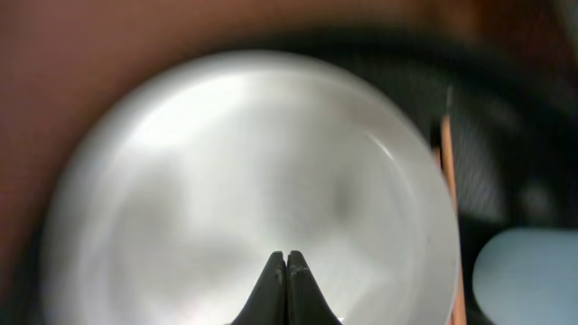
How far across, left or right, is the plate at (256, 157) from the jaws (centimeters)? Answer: 1.7cm to the left
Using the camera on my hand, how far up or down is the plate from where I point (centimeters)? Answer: 0.6cm up
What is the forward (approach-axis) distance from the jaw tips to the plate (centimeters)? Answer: 7.1cm
